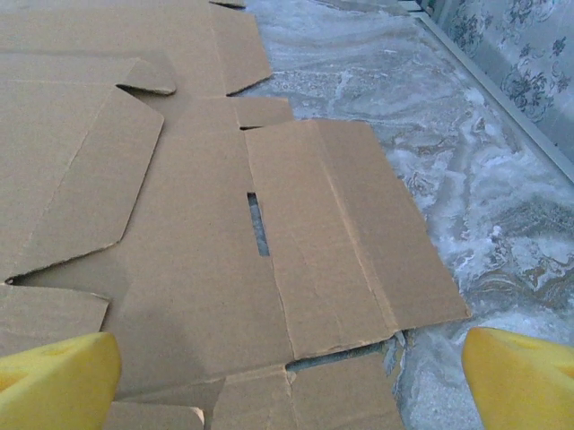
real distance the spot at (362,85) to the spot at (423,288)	16.7 cm
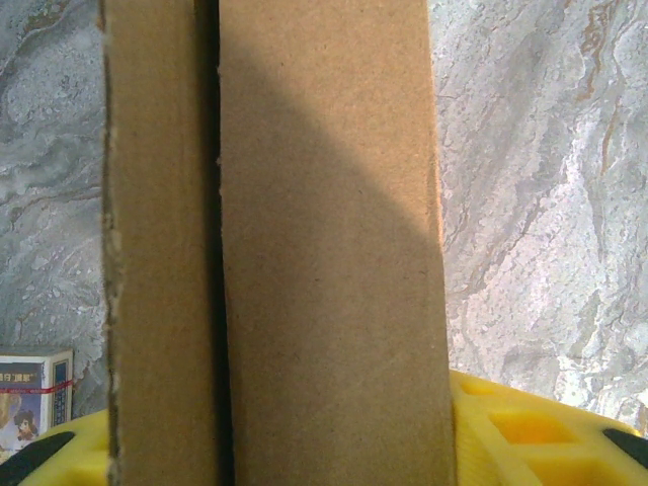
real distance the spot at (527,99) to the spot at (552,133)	2.2 cm
